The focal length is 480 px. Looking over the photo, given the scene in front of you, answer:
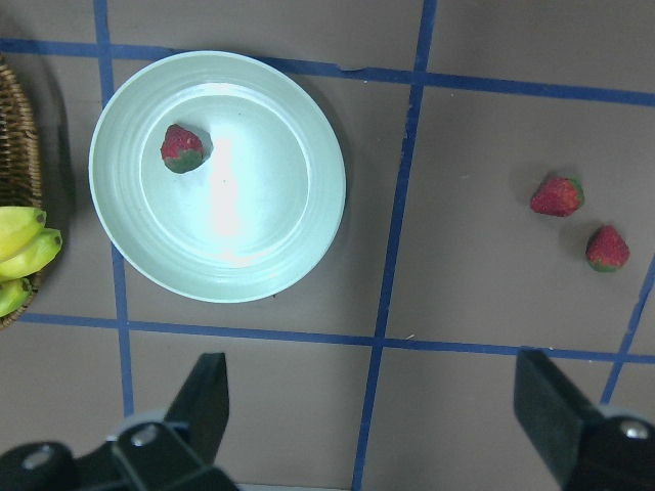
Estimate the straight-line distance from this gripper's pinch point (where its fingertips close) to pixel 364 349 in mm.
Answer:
306

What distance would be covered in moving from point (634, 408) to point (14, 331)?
614 millimetres

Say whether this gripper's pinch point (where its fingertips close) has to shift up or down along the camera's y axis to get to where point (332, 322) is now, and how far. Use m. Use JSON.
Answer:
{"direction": "down", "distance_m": 0.035}

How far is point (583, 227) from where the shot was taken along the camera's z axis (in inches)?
16.38

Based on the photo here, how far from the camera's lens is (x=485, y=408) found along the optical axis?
487 mm

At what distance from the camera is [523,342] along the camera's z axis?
1.501 ft

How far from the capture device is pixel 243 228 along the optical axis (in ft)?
1.323

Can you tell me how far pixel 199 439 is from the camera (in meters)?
0.115

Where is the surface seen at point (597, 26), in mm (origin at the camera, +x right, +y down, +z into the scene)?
(195, -163, 356)

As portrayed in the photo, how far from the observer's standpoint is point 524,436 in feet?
1.644

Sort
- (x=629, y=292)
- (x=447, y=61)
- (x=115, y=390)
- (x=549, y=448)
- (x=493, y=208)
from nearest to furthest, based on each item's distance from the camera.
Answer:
(x=549, y=448), (x=447, y=61), (x=493, y=208), (x=629, y=292), (x=115, y=390)

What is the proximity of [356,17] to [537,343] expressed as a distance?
33.4cm

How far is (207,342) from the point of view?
1.484 feet

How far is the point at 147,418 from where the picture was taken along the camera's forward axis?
0.474m

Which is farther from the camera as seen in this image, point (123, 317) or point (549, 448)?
point (123, 317)

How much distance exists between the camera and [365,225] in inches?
16.20

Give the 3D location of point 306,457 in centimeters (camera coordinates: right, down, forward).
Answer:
(-3.1, 22.7, 50.7)

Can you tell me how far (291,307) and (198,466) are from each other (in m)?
0.358

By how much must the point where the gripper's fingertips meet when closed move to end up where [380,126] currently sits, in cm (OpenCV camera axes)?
(2.4, -13.2, 22.2)

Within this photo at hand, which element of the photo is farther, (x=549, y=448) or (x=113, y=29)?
(x=113, y=29)

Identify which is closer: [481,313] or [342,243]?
[342,243]

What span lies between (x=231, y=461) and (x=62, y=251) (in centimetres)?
27.5

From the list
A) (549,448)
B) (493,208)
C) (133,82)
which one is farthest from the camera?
(493,208)

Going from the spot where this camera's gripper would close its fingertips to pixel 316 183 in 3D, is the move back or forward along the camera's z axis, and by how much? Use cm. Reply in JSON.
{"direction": "forward", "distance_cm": 22.5}

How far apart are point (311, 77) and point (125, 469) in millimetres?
326

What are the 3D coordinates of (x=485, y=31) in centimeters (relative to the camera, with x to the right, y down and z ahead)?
(11.2, -15.9, 35.6)

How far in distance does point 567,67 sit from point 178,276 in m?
0.353
